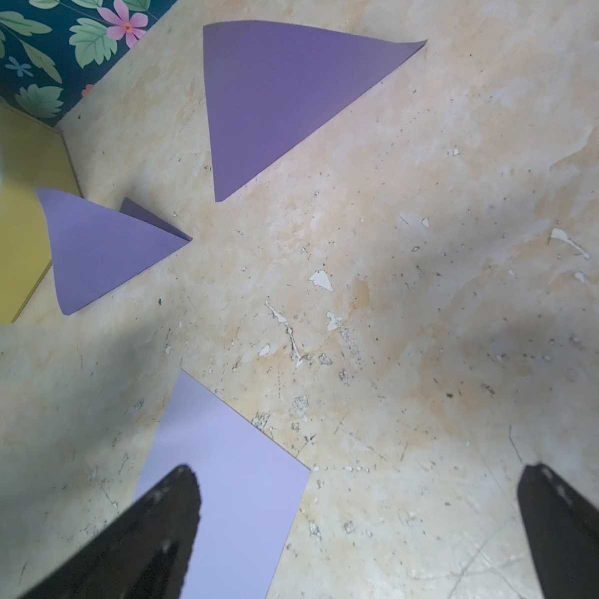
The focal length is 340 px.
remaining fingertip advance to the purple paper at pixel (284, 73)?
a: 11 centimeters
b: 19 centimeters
b
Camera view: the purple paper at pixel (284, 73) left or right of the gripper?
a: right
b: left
b
